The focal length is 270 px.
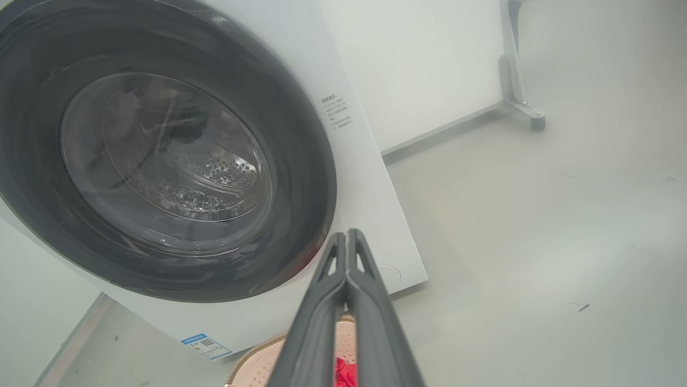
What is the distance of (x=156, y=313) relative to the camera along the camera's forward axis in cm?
55.5

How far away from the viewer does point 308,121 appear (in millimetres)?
347

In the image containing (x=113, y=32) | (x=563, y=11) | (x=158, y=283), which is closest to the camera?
(x=113, y=32)

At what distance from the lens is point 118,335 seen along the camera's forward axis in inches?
39.45

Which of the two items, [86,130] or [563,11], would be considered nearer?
[86,130]

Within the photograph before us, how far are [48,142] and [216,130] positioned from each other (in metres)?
0.215

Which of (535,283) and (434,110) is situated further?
(434,110)

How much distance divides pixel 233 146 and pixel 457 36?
34.04 inches

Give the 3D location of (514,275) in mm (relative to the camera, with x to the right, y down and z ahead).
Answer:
(337, 161, 515)

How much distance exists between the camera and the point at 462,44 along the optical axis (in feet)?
3.095

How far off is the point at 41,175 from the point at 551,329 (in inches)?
31.44

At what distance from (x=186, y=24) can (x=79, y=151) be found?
0.838ft

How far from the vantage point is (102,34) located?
0.952ft

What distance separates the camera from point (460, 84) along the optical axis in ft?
3.321

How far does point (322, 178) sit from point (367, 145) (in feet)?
0.287

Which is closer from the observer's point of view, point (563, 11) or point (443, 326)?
point (443, 326)

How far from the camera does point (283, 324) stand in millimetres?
623

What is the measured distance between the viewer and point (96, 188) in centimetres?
40.9

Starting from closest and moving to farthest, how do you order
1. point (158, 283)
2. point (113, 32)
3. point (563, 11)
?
point (113, 32) → point (158, 283) → point (563, 11)

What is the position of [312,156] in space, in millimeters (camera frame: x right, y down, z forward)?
(-43, -50, 379)

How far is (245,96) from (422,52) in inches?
31.45

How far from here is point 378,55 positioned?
0.934 metres

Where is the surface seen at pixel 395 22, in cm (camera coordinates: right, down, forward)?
(16.6, -54.0, 88.9)
